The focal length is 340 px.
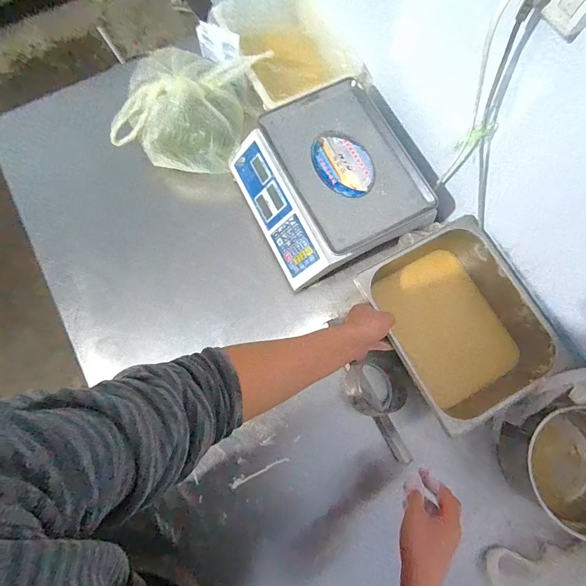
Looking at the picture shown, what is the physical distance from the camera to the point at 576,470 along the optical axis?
25.14 inches

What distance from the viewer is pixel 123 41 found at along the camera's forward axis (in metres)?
1.829

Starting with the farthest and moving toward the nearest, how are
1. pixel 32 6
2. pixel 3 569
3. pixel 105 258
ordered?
pixel 32 6 → pixel 105 258 → pixel 3 569

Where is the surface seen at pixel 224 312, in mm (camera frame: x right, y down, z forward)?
(-145, 40, 718)

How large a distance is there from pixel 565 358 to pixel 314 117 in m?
0.650

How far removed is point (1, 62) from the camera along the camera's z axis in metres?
1.885

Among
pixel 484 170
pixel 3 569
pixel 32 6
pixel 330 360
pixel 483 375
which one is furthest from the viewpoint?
pixel 32 6

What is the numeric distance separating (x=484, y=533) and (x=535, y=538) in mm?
79

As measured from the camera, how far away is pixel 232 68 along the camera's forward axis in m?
0.687

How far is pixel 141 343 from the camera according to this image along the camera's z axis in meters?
0.705

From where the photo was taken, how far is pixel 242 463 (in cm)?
64.4

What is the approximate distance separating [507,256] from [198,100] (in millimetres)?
658

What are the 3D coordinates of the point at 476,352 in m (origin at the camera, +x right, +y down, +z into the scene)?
(0.366, 0.119, 0.676)

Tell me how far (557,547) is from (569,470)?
0.483 ft

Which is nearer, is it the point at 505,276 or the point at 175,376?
the point at 175,376

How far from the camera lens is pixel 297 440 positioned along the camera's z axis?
2.157 ft

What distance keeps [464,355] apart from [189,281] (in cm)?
59.5

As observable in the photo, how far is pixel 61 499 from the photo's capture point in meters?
0.199

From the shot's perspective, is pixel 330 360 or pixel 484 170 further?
pixel 484 170

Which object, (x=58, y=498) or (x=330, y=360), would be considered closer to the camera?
(x=58, y=498)

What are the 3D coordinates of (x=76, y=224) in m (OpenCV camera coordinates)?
(-0.481, -0.153, 0.752)

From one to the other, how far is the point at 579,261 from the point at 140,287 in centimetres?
82.6

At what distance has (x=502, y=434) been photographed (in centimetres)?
63.4
